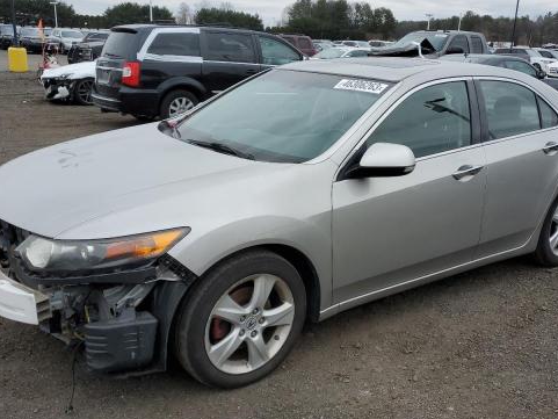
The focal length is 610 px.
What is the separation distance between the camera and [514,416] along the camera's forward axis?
296 centimetres

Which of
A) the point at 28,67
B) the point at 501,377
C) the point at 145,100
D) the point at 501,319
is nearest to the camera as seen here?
the point at 501,377

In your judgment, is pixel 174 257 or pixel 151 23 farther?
pixel 151 23

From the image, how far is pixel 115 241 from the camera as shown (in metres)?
2.66

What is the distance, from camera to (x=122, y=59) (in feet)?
33.3

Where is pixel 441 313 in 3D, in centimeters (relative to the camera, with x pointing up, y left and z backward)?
(-69, -108, -401)

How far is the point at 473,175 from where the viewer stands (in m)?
3.81

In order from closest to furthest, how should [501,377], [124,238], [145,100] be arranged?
[124,238], [501,377], [145,100]

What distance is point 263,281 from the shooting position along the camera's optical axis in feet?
9.95

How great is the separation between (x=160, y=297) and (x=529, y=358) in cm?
217

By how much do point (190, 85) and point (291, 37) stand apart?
18.1 m

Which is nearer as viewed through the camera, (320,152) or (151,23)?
(320,152)

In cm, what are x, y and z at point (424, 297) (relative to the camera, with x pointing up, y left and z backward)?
(-62, -101, -424)

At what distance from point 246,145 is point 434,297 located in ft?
5.76

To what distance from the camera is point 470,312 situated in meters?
4.04

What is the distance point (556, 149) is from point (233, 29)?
7.77 m

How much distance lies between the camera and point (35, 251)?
8.96 ft

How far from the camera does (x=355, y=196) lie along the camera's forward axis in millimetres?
3276

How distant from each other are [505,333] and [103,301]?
2.46 m

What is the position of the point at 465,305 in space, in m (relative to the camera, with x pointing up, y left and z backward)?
(-0.66, -1.28, -4.14)

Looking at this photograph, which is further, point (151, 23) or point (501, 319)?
point (151, 23)

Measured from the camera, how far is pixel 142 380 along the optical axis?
10.5 feet

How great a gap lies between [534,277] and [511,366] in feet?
4.66
